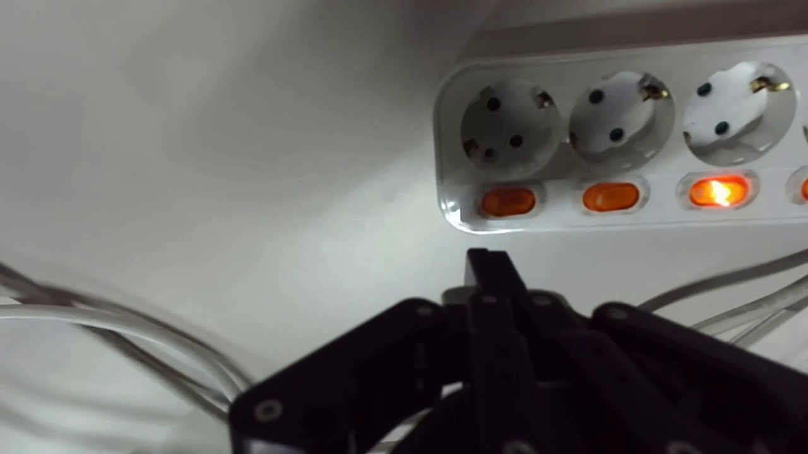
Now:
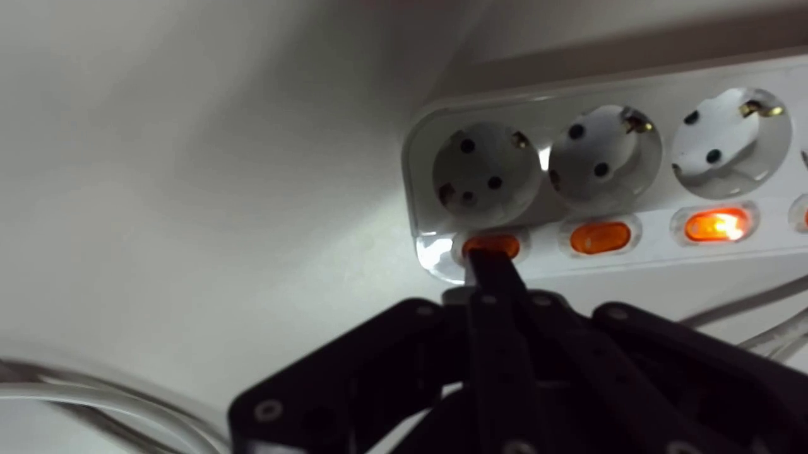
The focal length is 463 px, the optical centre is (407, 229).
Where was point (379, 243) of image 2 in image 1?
[401, 195]
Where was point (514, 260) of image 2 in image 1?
[528, 213]
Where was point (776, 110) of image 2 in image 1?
[783, 85]
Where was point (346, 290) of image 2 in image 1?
[366, 238]
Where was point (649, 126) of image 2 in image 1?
[664, 93]
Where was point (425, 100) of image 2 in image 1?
[455, 60]
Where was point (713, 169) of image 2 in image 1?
[721, 140]
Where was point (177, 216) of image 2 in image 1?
[212, 157]
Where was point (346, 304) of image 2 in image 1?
[365, 251]
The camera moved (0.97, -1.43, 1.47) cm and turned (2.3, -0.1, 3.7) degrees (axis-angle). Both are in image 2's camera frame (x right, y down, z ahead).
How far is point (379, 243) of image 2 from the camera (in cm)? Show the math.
In image 1: (401, 195)
Lens distortion: small
Corrected for the turn = (401, 195) rotated by (-2.3, 0.1, -3.7) degrees = (400, 214)
Disparity in y = 214 - 243 = -29 px
Pixels from centre = 214 - 229 = -15 px
Depth = (focal length * move down - pixels from centre * move ahead) / disparity = (463 * (-1.43) - (-15) * 1.47) / (-29) = (-662.09 - (-22.05)) / (-29) = -640.04 / (-29) = 22.1 cm
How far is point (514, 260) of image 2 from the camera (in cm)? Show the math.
In image 1: (528, 213)
Lens distortion: small
Corrected for the turn = (528, 213) rotated by (-2.3, 0.1, -3.7) degrees = (528, 224)
Disparity in y = 224 - 260 = -36 px
Pixels from centre = 224 - 229 = -5 px
Depth = (focal length * move down - pixels from centre * move ahead) / disparity = (463 * (-1.43) - (-5) * 1.47) / (-36) = (-662.09 - (-7.35)) / (-36) = -654.74 / (-36) = 18.2 cm
